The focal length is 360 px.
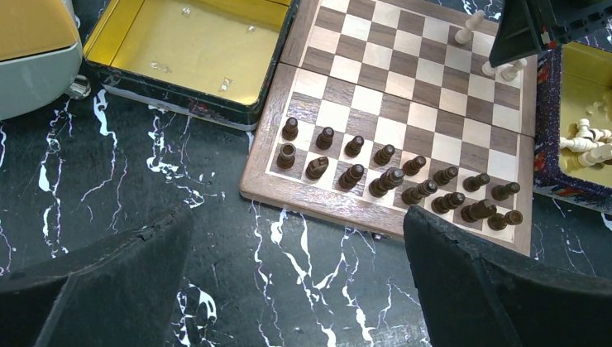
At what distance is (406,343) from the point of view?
0.332 metres

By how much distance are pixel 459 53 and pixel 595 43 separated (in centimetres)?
22.5

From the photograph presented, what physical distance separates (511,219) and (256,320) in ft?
0.811

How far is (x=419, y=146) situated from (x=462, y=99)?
80 millimetres

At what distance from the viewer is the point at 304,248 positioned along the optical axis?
345 millimetres

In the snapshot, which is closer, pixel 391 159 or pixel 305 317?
pixel 305 317

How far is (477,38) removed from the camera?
41.9cm

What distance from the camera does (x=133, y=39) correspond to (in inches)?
15.14

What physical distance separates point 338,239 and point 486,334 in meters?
0.270

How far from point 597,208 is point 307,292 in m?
0.332

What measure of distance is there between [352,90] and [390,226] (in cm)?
14.5

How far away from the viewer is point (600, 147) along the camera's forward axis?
39.3 cm

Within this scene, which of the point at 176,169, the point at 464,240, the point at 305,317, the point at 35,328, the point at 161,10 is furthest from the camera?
the point at 161,10

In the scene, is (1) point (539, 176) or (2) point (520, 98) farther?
(2) point (520, 98)

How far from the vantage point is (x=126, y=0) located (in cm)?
36.8

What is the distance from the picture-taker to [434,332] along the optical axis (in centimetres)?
11.6

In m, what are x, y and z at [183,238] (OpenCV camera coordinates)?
(-0.047, 0.025, 0.138)

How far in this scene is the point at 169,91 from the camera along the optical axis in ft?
1.083

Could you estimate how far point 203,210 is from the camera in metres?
0.343

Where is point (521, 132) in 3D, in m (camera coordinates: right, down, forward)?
(0.234, -0.045, 0.387)

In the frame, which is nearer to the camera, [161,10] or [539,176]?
[539,176]

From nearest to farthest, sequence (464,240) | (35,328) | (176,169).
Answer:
(35,328), (464,240), (176,169)

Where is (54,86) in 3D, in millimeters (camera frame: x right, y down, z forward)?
(-219, -76, 305)
